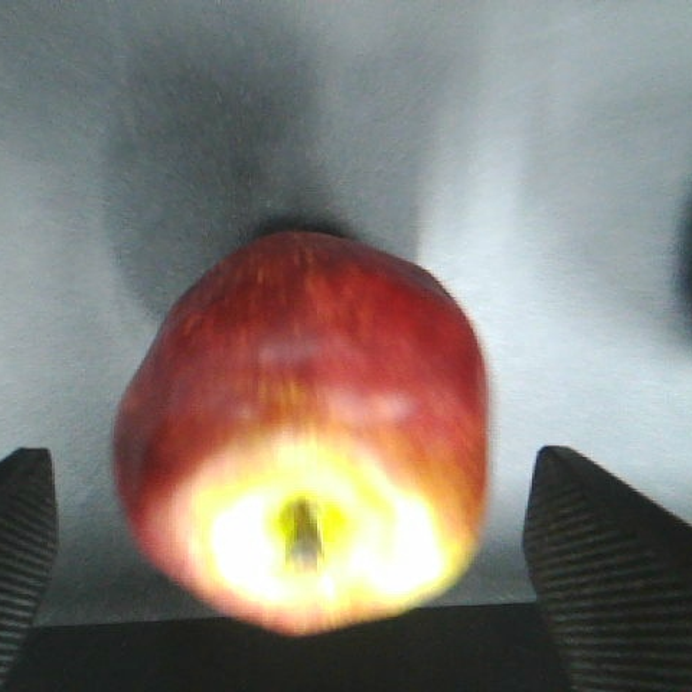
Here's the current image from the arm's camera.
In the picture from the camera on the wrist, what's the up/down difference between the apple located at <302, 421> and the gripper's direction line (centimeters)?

Up: 1.7 cm.

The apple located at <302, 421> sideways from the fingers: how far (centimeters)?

Right: 0.2 cm.

